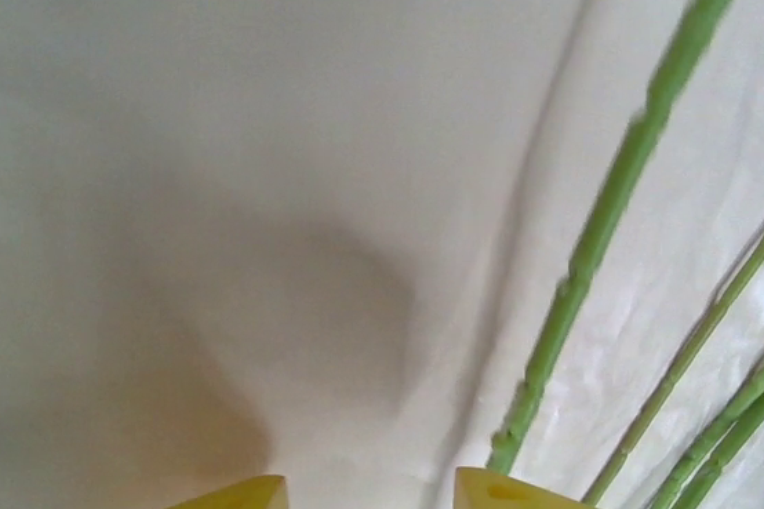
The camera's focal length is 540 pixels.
### Does the green stem @ column 760, row 254 come before or after the image centre in a right-to-left scan?
before

### For a person standing where the camera is and facing the same way, which hand, right or left, is nearer to the green stem @ column 760, row 254?
right

### Should a hand pushing the green stalk @ column 699, row 22 toward the gripper rest on its right side, camera's view?
yes

